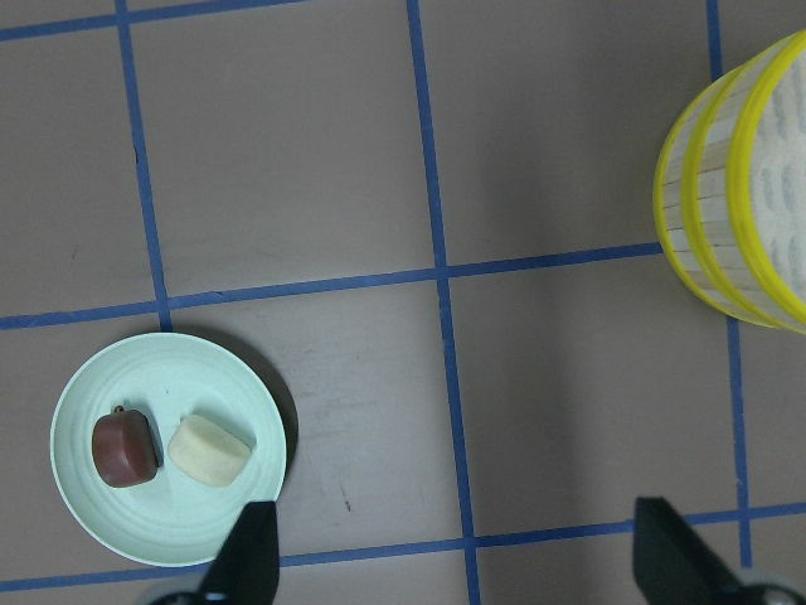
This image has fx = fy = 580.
### gripper to the pale green plate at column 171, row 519 move?? left right up down fwd back
Give it in centimetres.
left 22.0 cm / down 17.0 cm / forward 33.9 cm

